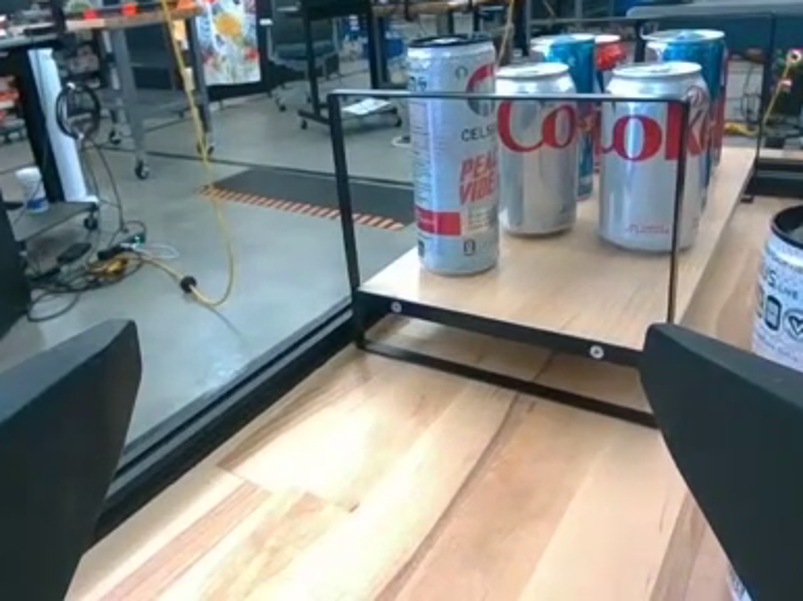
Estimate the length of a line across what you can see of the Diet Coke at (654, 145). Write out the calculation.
Actual size ~ 12.5 cm
Edge pixels: (652, 250), (656, 63)
Size in pixels = sqrt((656 - 652)**2 + (250 - 63)**2) = 187 px
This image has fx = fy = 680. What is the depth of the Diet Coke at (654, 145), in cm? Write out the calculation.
Distance from the camera = focal length * actual size / size in pixels = 680 * 12.5 / 187 = 45.5 cm
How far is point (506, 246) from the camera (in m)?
0.50
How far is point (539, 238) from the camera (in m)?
0.51
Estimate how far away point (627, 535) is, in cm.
28.9
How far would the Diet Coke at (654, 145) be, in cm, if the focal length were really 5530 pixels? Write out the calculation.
Distance from the camera = focal length * actual size / size in pixels = 5530 * 12.5 / 187 = 369.7 cm
